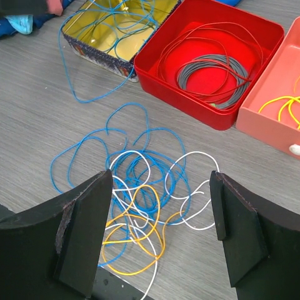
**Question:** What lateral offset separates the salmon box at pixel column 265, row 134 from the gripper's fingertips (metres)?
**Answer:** 0.146 m right.

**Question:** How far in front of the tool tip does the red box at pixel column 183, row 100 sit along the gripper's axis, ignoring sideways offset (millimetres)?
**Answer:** The red box at pixel column 183, row 100: 216 mm.

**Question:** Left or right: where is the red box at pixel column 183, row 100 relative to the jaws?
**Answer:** Confirmed: right.

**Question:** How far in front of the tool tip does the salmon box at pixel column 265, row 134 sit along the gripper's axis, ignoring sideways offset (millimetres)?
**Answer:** About 163 mm.

